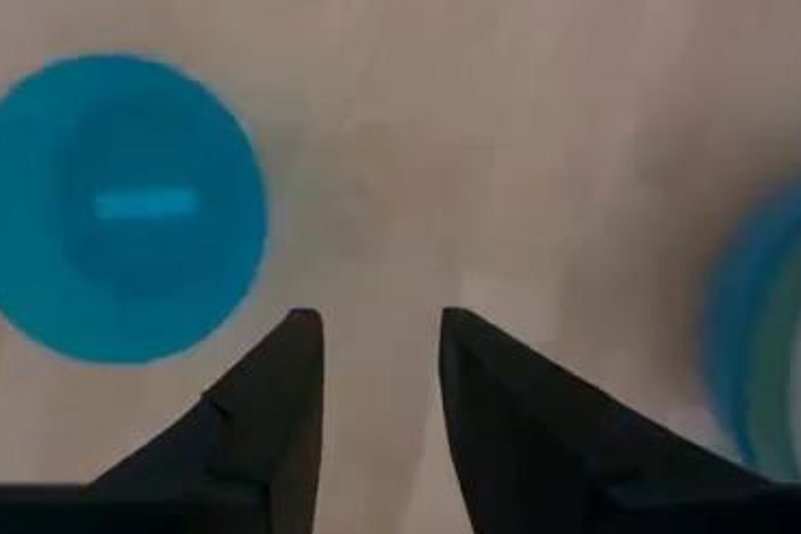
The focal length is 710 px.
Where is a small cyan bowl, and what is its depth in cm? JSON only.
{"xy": [113, 209], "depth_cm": 30.9}
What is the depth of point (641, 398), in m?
0.315
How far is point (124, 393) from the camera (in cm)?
32.1
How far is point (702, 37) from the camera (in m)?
0.295
